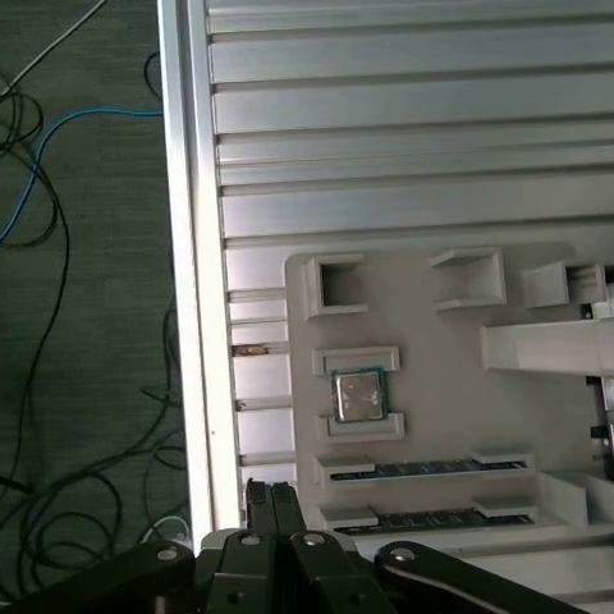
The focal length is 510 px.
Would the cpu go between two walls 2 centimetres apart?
No.
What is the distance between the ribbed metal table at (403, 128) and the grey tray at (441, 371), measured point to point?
Straight-line distance, the ribbed metal table to the grey tray: 18.5 centimetres.
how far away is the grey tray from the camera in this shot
From where the picture was taken, the grey tray is about 36.7 centimetres away.
